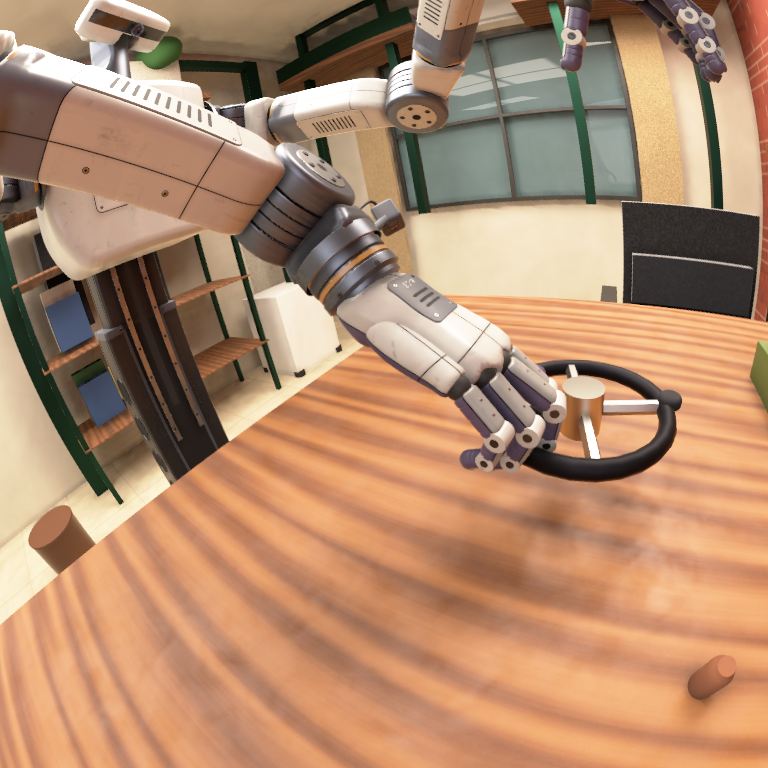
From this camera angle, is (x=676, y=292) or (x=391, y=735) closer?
(x=391, y=735)

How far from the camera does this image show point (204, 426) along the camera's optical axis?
732 mm

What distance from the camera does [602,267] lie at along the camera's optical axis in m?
2.132

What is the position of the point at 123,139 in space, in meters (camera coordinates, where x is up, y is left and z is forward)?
(0.120, 0.128, 0.121)

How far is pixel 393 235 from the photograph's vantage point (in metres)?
2.788

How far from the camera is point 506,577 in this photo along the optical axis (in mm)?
237

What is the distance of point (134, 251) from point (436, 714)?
58.5 centimetres

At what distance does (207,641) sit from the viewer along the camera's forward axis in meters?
0.216

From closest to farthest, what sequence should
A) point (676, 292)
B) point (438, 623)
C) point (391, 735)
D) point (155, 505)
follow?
point (391, 735) < point (438, 623) < point (155, 505) < point (676, 292)

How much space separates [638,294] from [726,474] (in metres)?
0.971

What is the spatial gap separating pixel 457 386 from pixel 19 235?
2.444 m

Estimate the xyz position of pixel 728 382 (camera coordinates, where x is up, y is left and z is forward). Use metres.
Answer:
(0.002, -0.487, 0.361)

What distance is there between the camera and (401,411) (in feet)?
1.550

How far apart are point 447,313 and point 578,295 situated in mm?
2571

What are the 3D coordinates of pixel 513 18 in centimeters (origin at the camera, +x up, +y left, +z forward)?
(230.7, -81.7, 140.3)

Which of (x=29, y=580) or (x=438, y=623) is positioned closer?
(x=438, y=623)

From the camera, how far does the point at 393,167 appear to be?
249.3 centimetres

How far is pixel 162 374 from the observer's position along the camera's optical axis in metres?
0.637

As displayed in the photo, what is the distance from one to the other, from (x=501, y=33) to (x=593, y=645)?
2.938 meters

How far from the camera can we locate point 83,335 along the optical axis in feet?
4.727

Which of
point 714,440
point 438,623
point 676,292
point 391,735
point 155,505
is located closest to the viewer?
point 391,735

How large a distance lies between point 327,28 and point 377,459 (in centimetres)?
328.8

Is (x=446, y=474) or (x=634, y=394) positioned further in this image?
(x=634, y=394)
